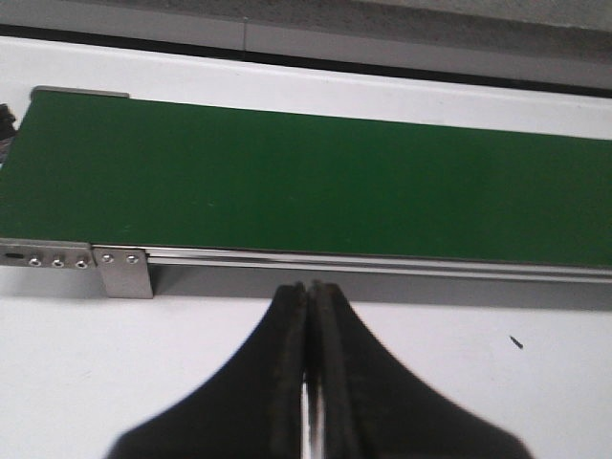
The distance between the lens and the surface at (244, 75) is 552 millimeters.
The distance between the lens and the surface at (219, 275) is 390 millimeters.
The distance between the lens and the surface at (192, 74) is 538 millimeters.
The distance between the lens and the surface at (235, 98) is 525 millimeters.
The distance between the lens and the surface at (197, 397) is 68 millimeters.
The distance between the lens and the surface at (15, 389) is 313 millimeters.
